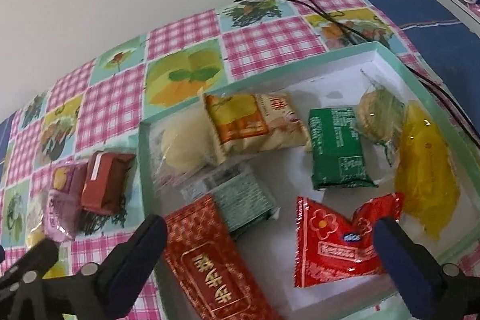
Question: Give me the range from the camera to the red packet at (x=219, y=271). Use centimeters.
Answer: 16.1 cm

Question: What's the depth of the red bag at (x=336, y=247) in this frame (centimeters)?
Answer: 14.7 cm

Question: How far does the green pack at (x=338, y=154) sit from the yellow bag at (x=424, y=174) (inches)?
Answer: 2.8 in

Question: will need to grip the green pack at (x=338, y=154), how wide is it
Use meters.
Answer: 0.043 m

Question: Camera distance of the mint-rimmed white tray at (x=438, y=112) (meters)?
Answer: 0.204 m

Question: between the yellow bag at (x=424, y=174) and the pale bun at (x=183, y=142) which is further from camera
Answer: the pale bun

